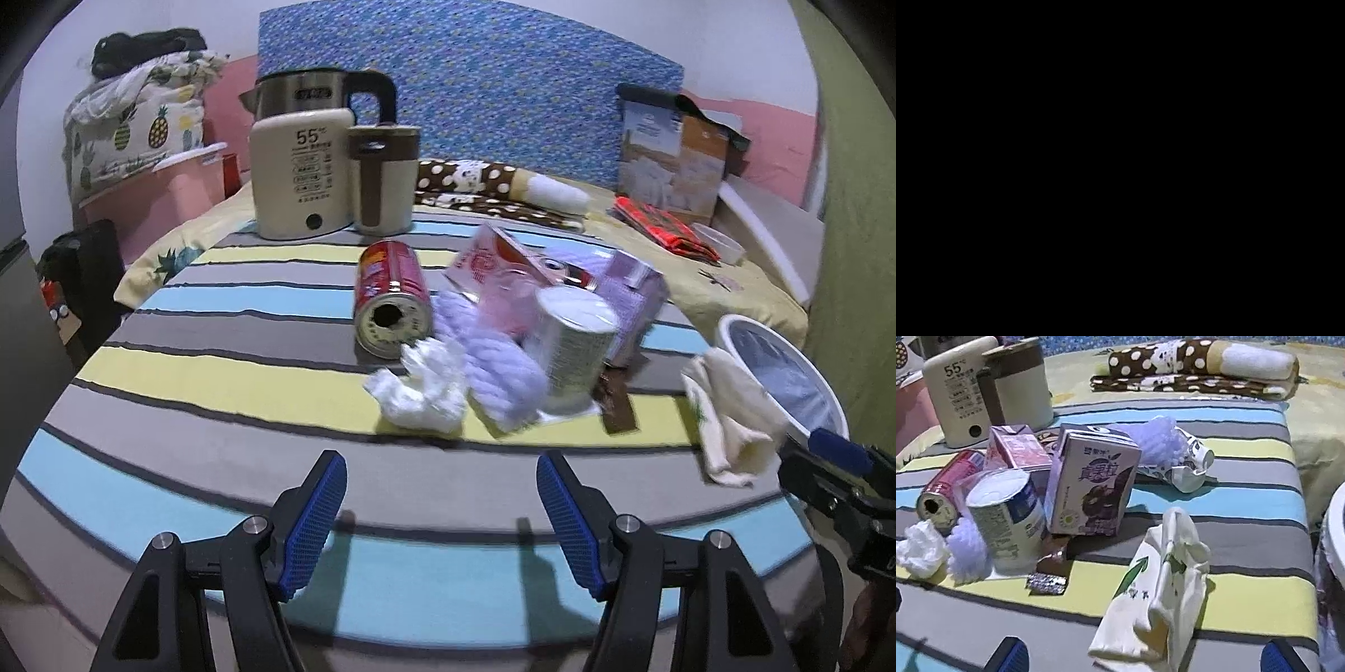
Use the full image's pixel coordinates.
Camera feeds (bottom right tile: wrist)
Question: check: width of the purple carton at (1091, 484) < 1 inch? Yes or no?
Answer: no

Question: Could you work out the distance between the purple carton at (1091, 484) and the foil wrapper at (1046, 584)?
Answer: 2.8 inches

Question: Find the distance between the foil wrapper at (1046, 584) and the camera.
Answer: 8.7 inches

